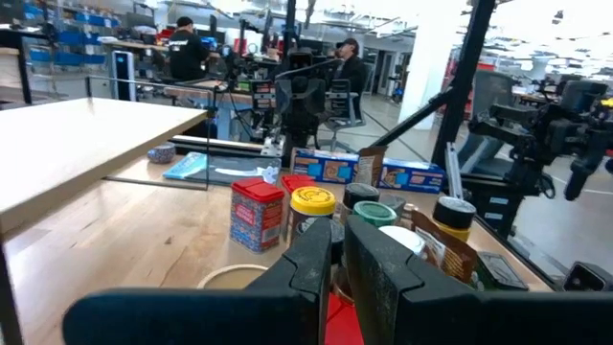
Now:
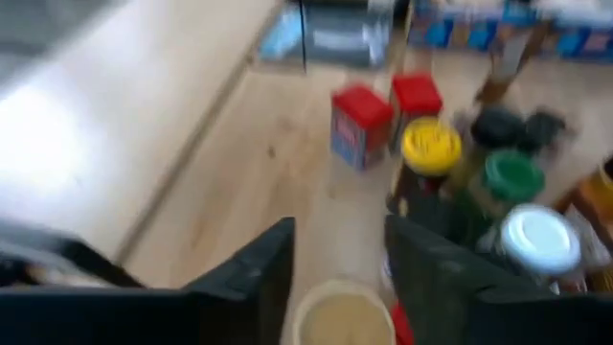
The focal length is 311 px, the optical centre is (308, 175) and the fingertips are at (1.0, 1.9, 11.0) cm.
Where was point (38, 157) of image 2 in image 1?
out of view
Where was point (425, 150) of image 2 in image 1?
[309, 199]
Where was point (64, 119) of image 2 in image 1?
out of view
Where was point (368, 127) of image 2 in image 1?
[264, 203]
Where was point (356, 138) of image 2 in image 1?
[254, 216]
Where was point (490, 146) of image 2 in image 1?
[356, 201]
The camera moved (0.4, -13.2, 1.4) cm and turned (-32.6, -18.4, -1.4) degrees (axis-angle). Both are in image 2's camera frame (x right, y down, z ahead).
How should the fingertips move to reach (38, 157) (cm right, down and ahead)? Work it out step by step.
In image 1: out of view, so can't triangulate
Depth by eye ≈ 22.1 cm
Right of the camera ≈ -19.5 cm
Down from the camera ≈ -1.3 cm
From the fingertips = (right, down, depth) − fingertips = (-19.5, -1.3, 22.1) − (1.0, 1.9, 11.0) = (-20.5, -3.2, 11.1) cm
Would the fingertips close on that exact spot? no
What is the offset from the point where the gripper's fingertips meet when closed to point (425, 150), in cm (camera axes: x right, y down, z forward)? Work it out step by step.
In image 1: (309, 199)
Lens distortion: small
Without the rotation = (309, 199) rotated by (32.6, 18.4, 1.4) degrees = (425, 3)
Shift in y = 3 − 150 = -147 px
Pixels from centre = 3 − 175 = -172 px
Depth = (focal length × move down − pixels from centre × move ahead) / shift = (311 × (-13.2) − (-172) × 1.4) / (-147) = (-4105.2 − (-240.8)) / (-147) = -3864.4 / (-147) = 26.3 cm
Right of the camera = (x − centre x) × depth / focal length = (425 − 308) × 26.3 / 311 = 9.9 cm
Down from the camera = (y − centre y) × depth / focal length = (150 − 175) × 26.3 / 311 = -2.1 cm
From the fingertips = (right, down, depth) − fingertips = (9.9, -2.1, 26.3) − (1.0, 1.9, 11.0) = (8.9, -4.0, 15.3) cm
Would the fingertips close on that exact spot? no
